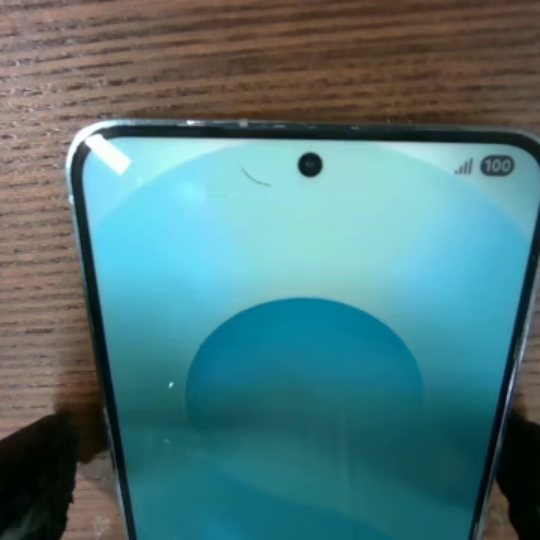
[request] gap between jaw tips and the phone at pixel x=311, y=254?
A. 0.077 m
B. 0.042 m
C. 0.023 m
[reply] B
